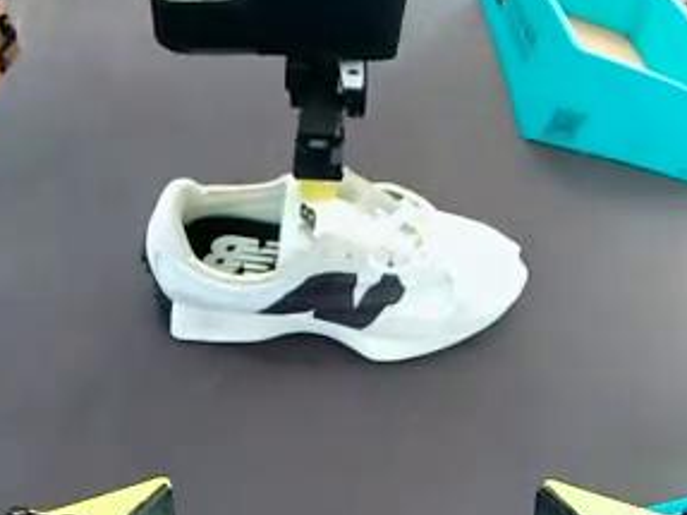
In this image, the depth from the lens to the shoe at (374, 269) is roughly 0.332 m.
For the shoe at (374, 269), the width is 0.113 m.
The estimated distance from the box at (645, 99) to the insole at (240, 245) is 0.451 m.
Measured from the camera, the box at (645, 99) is 0.456 m away.
